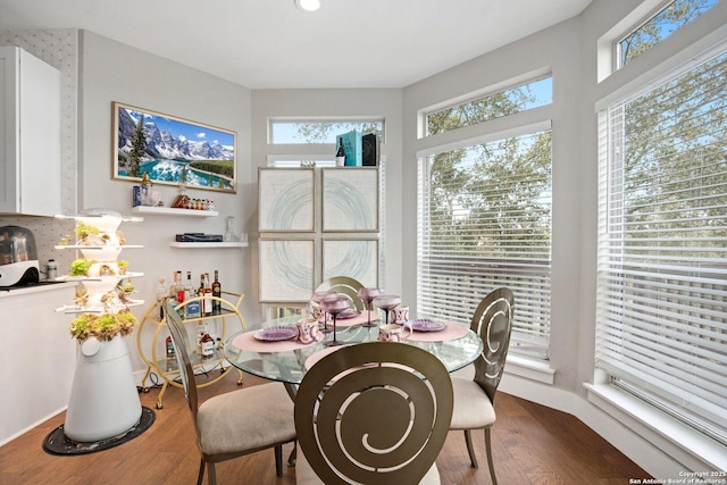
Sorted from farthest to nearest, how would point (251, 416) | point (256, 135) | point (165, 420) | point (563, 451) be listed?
point (256, 135), point (165, 420), point (563, 451), point (251, 416)

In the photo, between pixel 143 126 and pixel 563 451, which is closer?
pixel 563 451

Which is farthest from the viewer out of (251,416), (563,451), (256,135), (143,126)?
(256,135)

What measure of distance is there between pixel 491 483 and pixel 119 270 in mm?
2595

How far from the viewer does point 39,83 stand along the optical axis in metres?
2.55

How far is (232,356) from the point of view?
5.23 ft

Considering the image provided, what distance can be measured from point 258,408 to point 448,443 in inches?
49.5

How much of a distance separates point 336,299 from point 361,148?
2079 millimetres

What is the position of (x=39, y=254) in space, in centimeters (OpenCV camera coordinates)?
(-247, 10, 274)

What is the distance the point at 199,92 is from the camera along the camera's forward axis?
135 inches

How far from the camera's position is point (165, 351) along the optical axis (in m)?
3.22

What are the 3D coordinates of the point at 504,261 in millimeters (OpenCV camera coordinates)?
(1191, 163, 3033)

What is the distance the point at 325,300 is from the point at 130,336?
2.31 metres

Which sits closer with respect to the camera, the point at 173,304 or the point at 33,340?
the point at 33,340

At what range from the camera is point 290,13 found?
98.8 inches

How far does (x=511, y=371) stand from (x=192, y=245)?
2927mm

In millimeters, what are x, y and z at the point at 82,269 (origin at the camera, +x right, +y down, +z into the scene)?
(-1805, 175, 2312)

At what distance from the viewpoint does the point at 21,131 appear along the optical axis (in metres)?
2.41

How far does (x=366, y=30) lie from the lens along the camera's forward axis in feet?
8.91

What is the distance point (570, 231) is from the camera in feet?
8.63

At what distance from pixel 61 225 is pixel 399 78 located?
315cm

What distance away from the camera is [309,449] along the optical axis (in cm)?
108

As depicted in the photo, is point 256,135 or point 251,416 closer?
point 251,416
